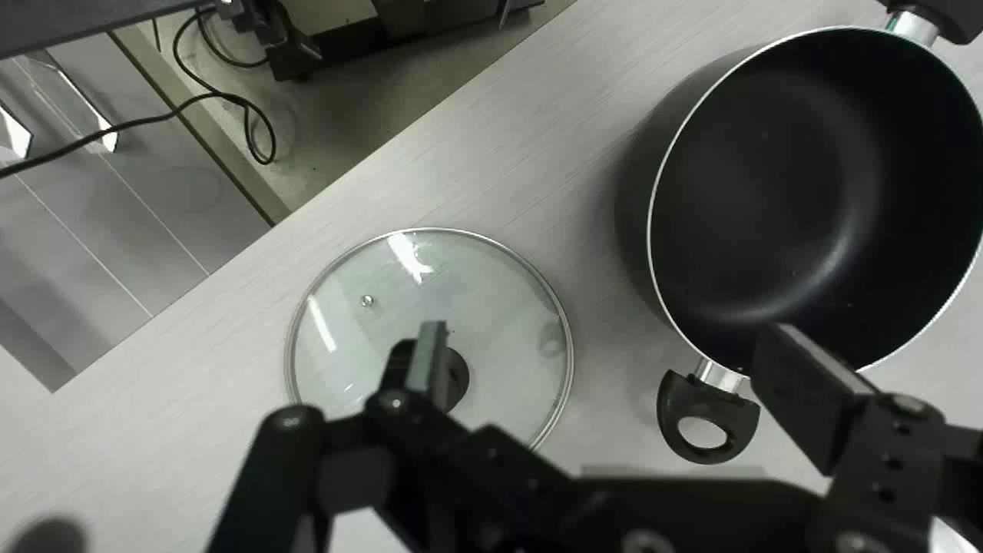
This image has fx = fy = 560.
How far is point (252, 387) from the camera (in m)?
0.497
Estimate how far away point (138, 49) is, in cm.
108.9
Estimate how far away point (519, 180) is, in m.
0.470
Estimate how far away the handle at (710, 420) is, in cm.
42.9
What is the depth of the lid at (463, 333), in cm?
49.1
